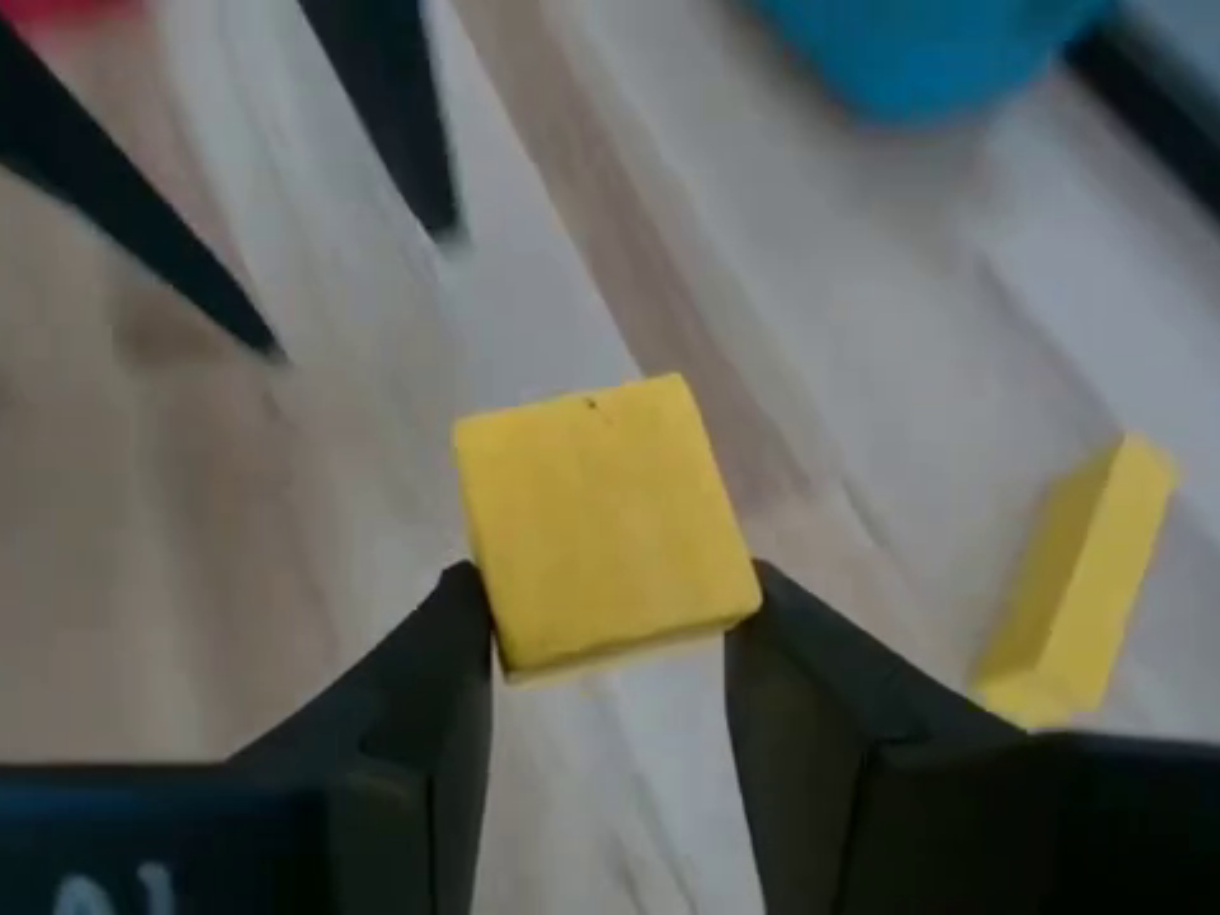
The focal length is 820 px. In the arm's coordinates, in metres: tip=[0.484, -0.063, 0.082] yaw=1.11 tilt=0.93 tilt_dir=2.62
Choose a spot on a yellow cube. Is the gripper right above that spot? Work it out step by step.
Yellow cube: at (601, 519)
Going straight down, the gripper lands at: (589, 600)
Offset right in the image ≈ -0.001 m
Offset up in the image ≈ 0.002 m
Image right, in the arm's axes = (cos(yaw), sin(yaw)) = (cos(1.11), sin(1.11)) = (0.445, 0.896)
Image up, in the arm's axes = (-sin(yaw), cos(yaw)) = (-0.896, 0.445)
Move = offset right × image right + offset up × image up = -0.001 × (0.445, 0.896) + 0.002 × (-0.896, 0.445) = (-0.002, 0.000) m
New position = tip + move = (0.484, -0.063) + (-0.002, 0.000) = (0.482, -0.063) m
Length of the move = √((-0.002)² + 0.000²) = 0.002 m
Lined up (within 0.02 m)? 0.002 < 0.02, so yes
